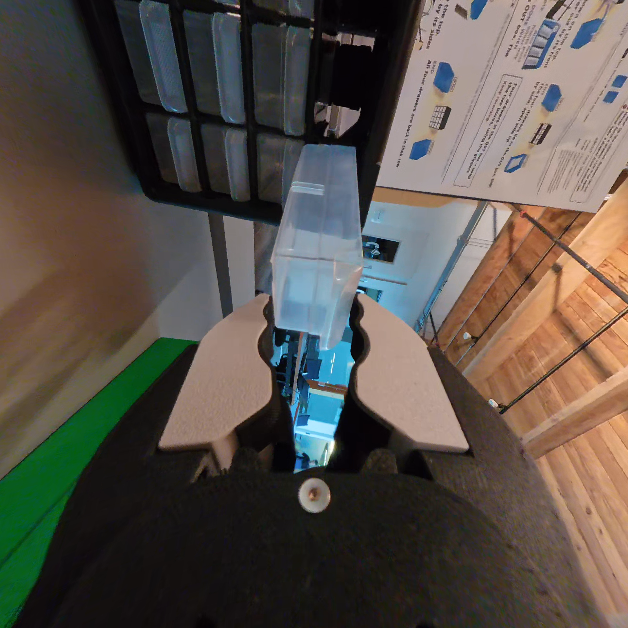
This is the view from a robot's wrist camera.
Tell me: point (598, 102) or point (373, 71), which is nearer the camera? point (373, 71)
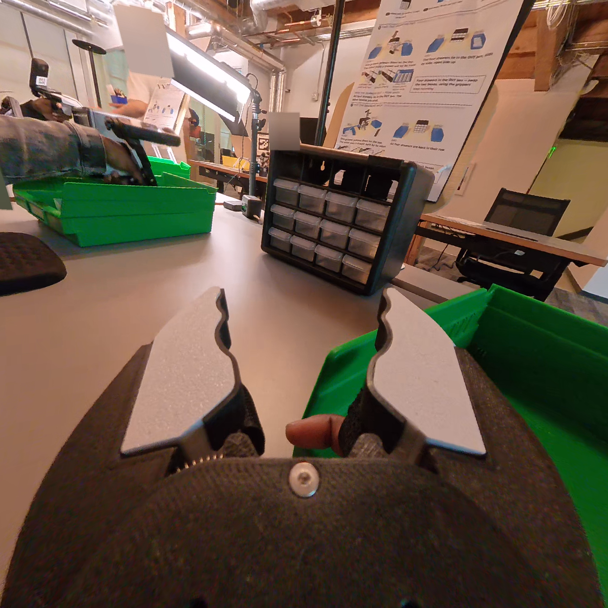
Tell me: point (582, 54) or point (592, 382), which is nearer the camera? point (592, 382)
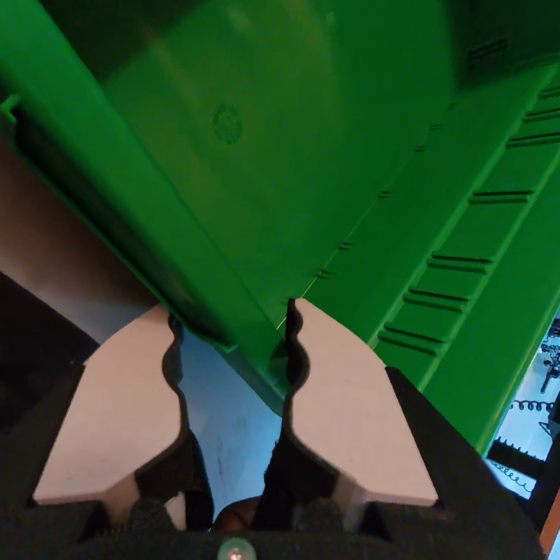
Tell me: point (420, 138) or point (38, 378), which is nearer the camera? point (38, 378)
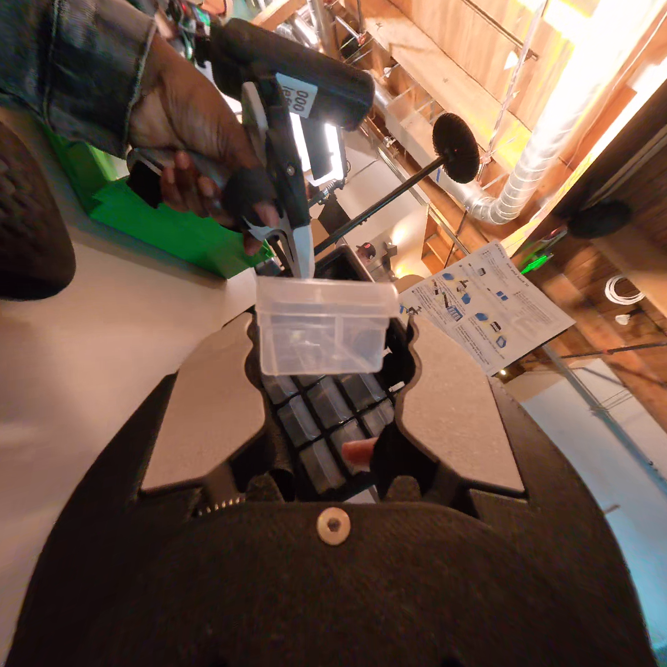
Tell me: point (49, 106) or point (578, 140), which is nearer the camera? point (49, 106)
